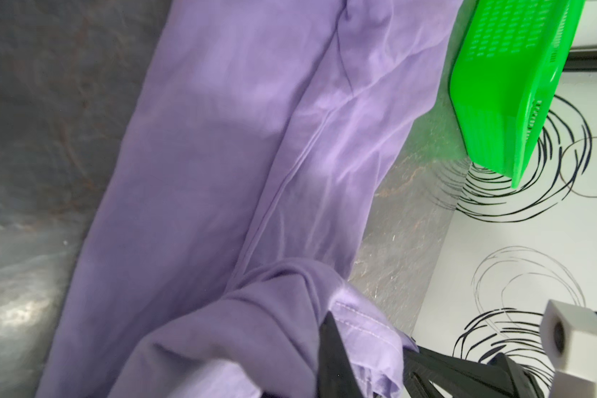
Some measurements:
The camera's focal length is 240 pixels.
Query: How far ahead of the fingertips, in the direction they point, is the purple fabric located at (294, 74)?
Result: 7.9 cm
Query: How far do I need to slide sideways to line up with the purple fabric located at (294, 74)?
Result: left 0.8 cm
Query: Would you say the end effector should go up or down, in its camera view, to point directly at the purple fabric located at (294, 74)?
Result: up
